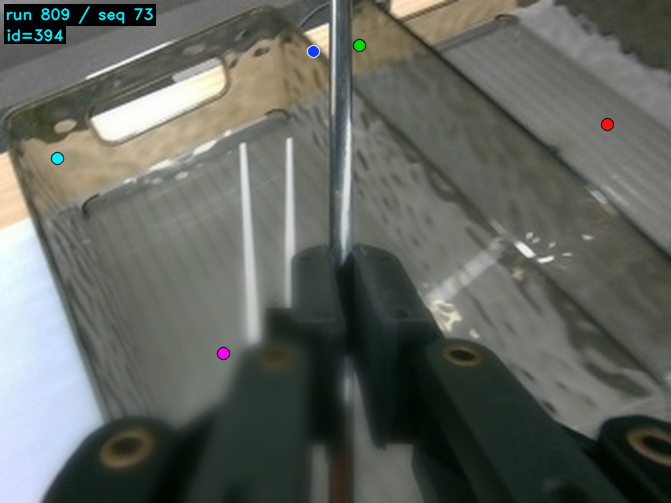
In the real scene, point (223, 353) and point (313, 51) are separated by 16.1 centimeters, point to point.
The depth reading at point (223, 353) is 22.5 centimeters.
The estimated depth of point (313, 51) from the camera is 23.3 centimeters.
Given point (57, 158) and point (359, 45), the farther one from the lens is point (359, 45).
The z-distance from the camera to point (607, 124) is 30.4 centimeters.
